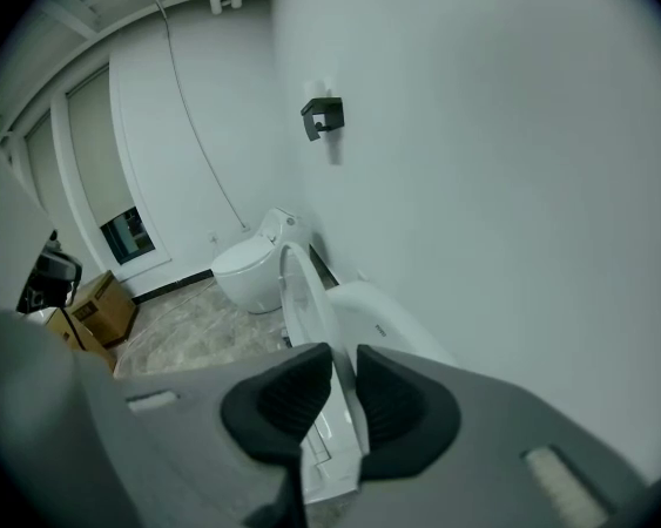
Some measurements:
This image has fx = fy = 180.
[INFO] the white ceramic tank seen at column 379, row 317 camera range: 29.3 centimetres
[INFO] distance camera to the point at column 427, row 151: 30.8 centimetres
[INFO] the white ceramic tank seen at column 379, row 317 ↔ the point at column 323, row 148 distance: 84.2 centimetres
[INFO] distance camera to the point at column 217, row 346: 105.9 centimetres
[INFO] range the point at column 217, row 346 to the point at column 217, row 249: 106.8 centimetres
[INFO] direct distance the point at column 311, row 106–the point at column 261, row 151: 119.7 centimetres
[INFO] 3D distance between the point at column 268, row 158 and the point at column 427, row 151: 160.1 centimetres
